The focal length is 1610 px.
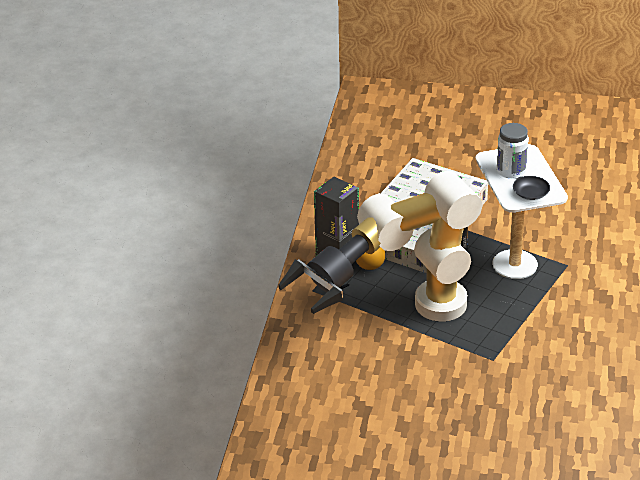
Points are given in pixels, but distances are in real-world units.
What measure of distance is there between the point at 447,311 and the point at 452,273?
0.096 meters

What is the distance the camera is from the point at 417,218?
334.6 cm

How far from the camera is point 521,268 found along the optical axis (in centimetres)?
359.2

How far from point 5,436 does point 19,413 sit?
3.38 inches

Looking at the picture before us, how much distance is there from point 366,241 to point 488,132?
79.6 cm

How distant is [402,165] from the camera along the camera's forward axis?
3927 millimetres

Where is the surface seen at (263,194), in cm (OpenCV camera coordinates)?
(-17.1, -13.8, 487.0)

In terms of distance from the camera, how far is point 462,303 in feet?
11.365

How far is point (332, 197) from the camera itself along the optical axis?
3.503m

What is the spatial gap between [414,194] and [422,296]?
344mm

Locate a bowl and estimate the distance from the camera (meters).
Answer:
(531, 187), 3.420 meters

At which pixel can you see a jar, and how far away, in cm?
[512,150], 340.1 cm

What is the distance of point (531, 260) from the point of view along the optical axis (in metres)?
3.613

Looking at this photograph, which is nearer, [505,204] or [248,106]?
[505,204]

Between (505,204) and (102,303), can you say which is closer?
(505,204)

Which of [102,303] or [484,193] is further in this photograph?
[102,303]

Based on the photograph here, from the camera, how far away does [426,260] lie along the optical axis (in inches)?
133.94

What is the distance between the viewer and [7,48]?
18.274 feet

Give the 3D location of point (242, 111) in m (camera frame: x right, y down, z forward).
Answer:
(-0.252, -0.418, 5.228)
